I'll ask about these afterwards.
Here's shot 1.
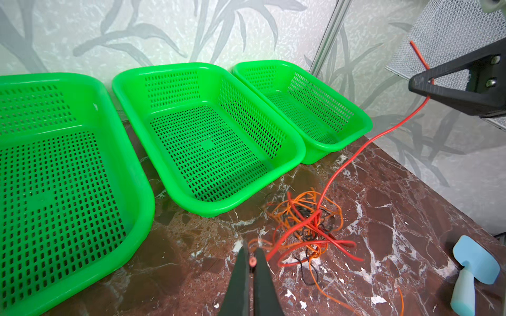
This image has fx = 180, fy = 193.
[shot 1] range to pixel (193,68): 46.3 cm.
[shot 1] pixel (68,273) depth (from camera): 23.2 cm.
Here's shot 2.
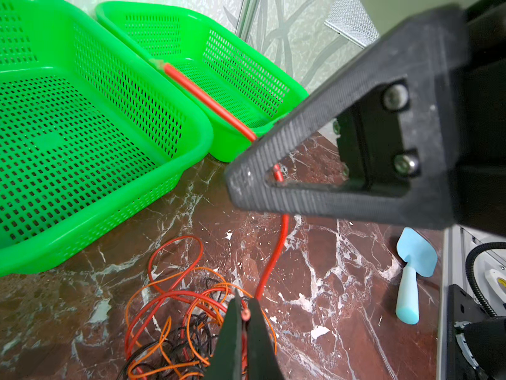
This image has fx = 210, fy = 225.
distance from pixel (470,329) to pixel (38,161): 61.8 cm.
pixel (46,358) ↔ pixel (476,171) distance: 29.4 cm.
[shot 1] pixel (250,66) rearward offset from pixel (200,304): 31.3 cm.
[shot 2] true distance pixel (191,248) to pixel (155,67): 24.2 cm.
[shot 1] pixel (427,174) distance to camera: 56.6 cm.
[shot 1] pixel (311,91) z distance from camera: 59.6 cm.
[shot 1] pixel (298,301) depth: 26.5 cm.
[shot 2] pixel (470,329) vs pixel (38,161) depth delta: 6.4 cm.
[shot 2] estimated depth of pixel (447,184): 7.3 cm.
